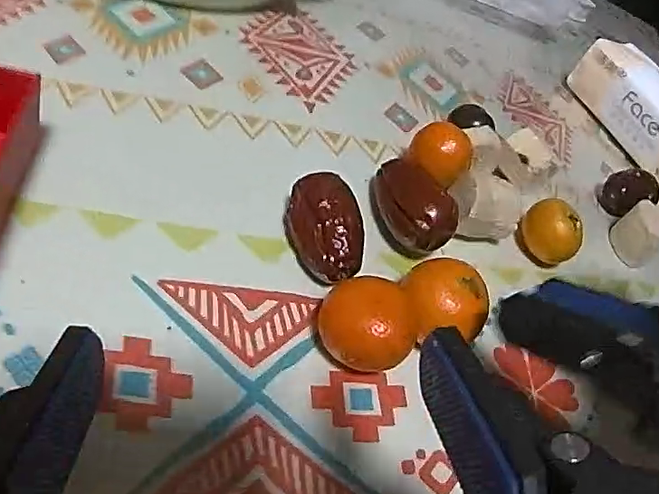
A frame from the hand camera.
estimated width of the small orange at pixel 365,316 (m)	0.033
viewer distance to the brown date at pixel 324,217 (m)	0.206
